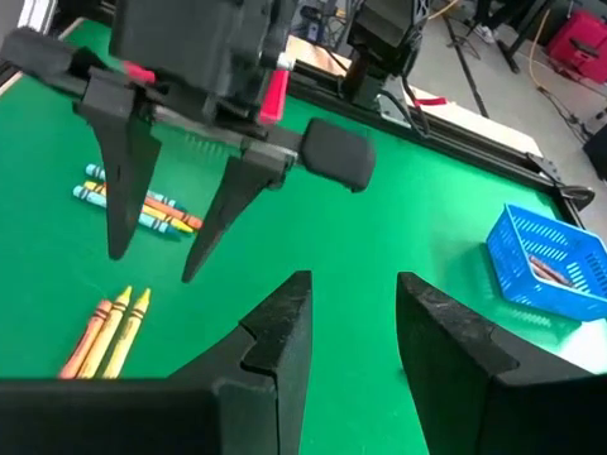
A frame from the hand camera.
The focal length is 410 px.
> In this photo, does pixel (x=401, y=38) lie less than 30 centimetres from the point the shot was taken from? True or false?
false
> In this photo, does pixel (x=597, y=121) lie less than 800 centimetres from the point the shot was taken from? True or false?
true
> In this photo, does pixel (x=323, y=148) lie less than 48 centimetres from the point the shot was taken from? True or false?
true
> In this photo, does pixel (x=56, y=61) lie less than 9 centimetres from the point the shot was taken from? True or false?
false
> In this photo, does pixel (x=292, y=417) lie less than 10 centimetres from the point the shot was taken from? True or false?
true
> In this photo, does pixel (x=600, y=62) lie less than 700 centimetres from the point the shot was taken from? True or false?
true
